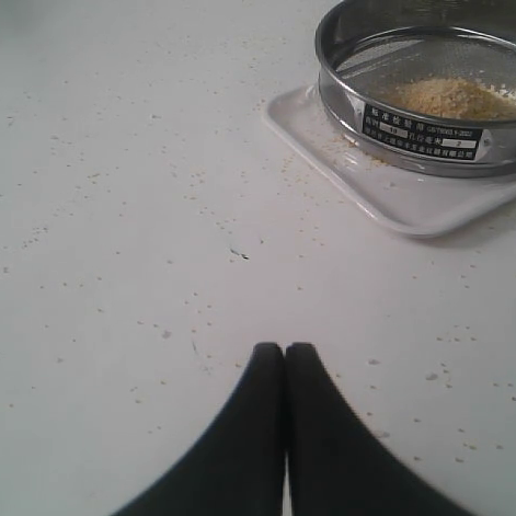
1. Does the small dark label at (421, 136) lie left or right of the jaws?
From what I can see, right.
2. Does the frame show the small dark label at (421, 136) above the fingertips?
Yes.
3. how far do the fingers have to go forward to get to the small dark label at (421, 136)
The small dark label at (421, 136): 24.0 cm.
